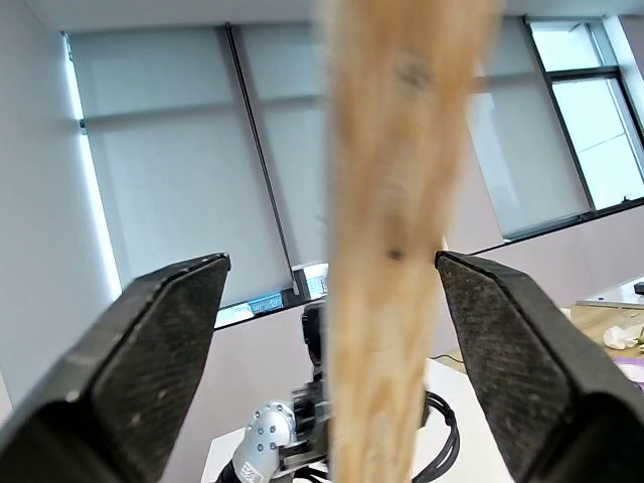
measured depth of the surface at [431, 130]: 9.0 centimetres
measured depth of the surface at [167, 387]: 6.7 centimetres
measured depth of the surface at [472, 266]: 8.1 centimetres
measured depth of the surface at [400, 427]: 13.1 centimetres
